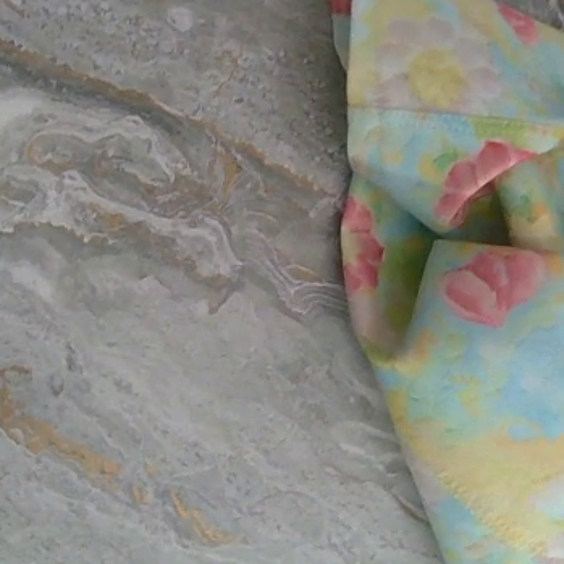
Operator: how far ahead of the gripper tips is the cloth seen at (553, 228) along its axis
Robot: 14.7 cm
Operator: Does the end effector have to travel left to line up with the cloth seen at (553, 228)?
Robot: no
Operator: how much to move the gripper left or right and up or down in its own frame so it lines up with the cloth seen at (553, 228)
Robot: 10.9 cm right, 3.4 cm down
